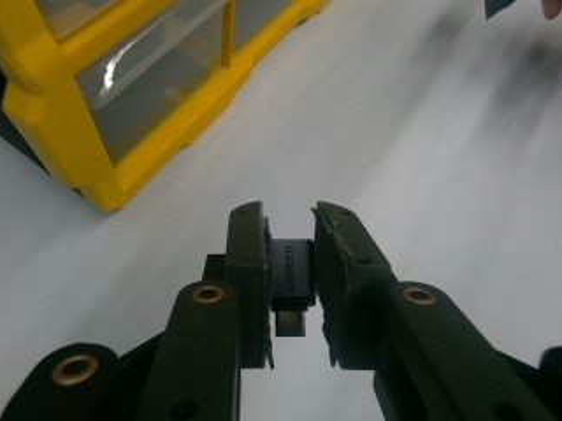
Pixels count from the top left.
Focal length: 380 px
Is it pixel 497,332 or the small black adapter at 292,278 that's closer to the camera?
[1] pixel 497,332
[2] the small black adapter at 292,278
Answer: 2
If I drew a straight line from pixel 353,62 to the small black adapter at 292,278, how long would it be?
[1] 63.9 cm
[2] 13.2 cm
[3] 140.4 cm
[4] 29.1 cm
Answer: 4
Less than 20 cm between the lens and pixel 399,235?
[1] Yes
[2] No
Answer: 2
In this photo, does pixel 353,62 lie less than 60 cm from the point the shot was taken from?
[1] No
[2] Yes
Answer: 2
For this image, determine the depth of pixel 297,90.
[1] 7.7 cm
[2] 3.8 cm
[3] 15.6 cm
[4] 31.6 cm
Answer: 4
